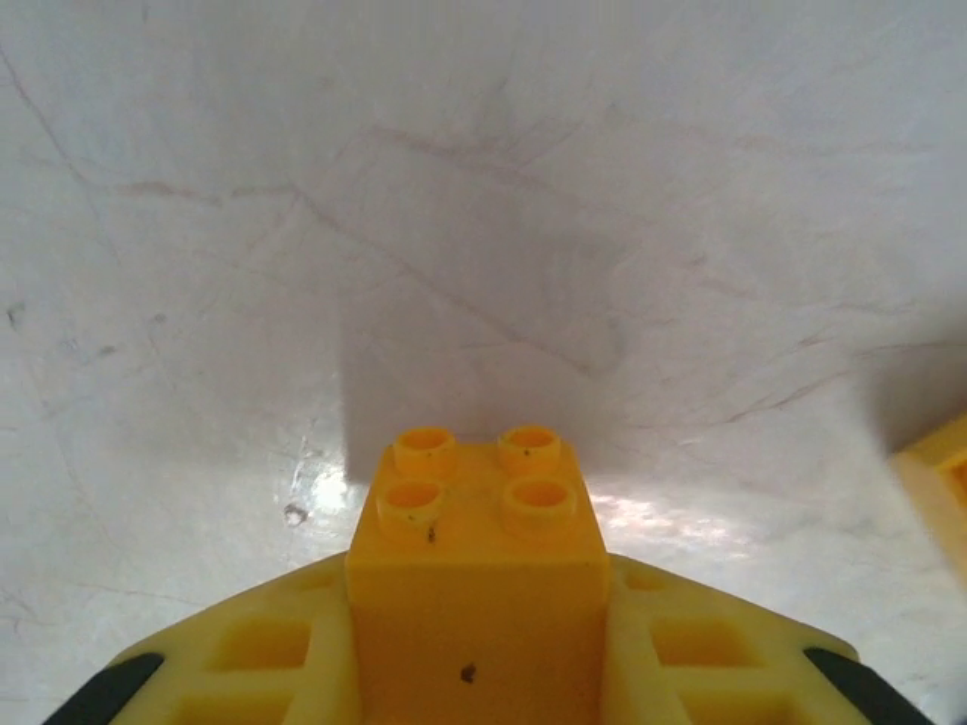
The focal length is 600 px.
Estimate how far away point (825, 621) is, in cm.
12.1
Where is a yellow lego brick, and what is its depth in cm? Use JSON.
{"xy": [478, 558], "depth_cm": 7.1}
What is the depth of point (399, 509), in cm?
7.5
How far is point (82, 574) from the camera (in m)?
0.120
